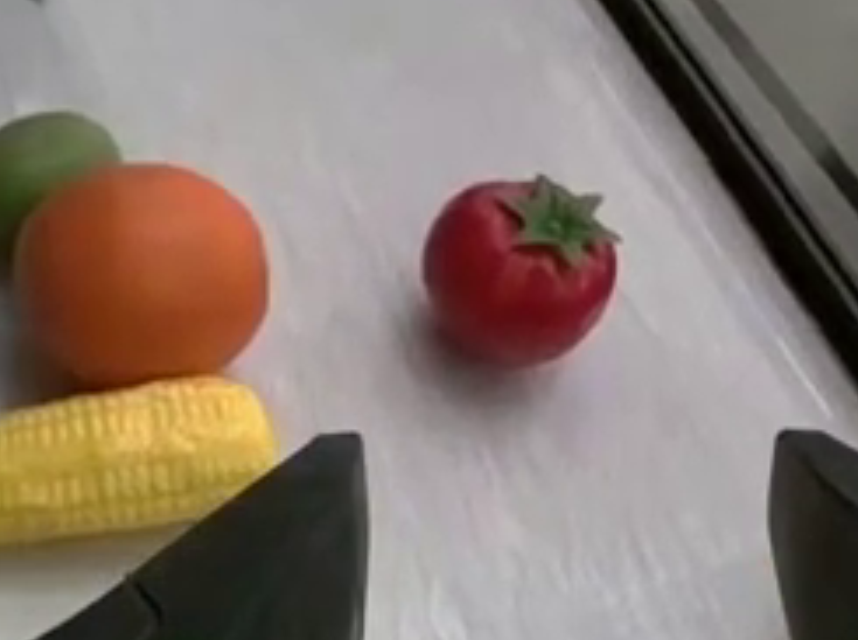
**Which direction, right or left, gets the tomato at (523, 257) over to the yellow corn cob at (117, 459)?
[A] left [B] right**
A

**If the tomato at (523, 257) were slid to the yellow corn cob at (117, 459), which way would it move in the image, down or up?
[A] down [B] up**
A

**Is the tomato at (523, 257) wider than a width of 4 cm?
[A] No [B] Yes**
B

